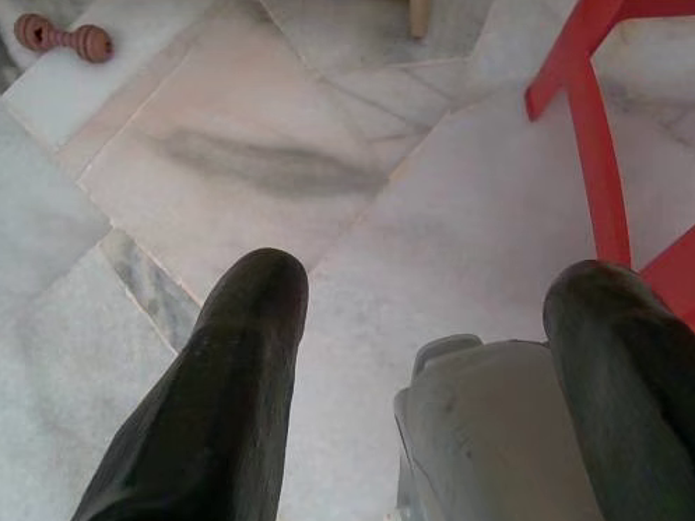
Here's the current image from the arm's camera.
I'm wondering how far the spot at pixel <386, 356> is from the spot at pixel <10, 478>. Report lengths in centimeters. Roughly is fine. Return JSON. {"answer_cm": 38}
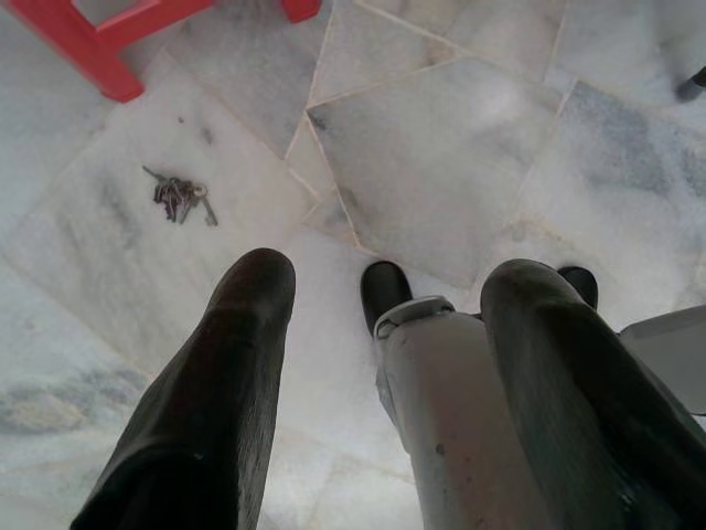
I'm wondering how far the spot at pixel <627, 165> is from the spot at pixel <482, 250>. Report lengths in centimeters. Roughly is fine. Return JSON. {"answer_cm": 24}
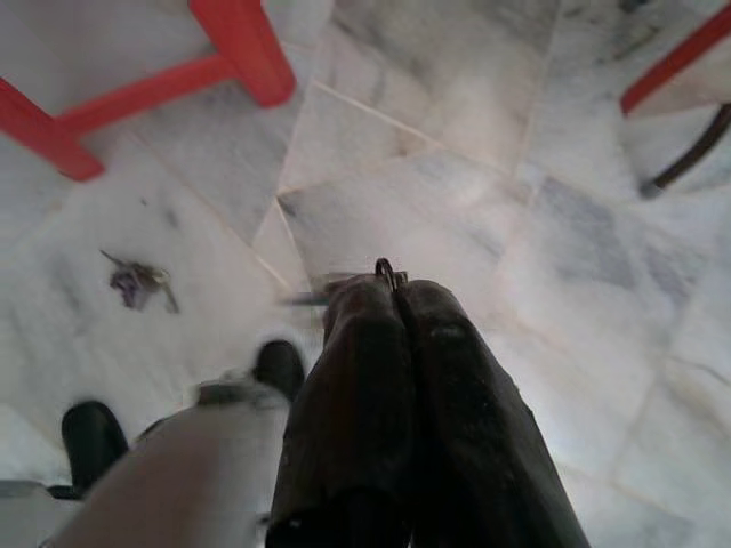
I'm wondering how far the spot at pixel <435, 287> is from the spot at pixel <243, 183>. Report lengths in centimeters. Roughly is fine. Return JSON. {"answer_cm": 60}
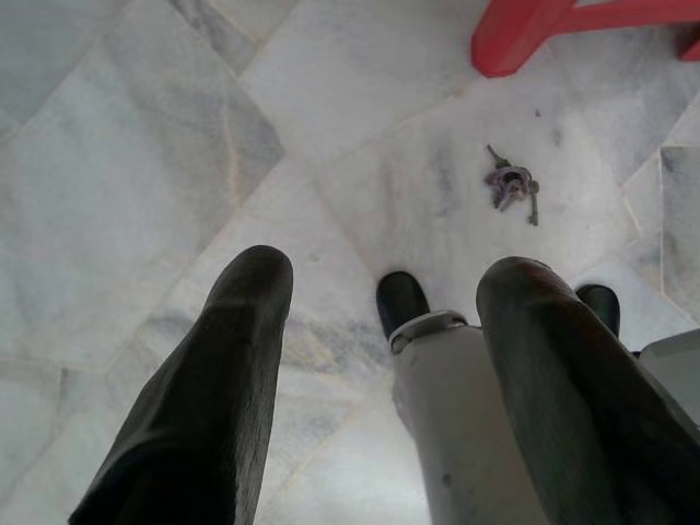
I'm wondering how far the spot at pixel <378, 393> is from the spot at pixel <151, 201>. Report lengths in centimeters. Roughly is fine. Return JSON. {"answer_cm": 44}
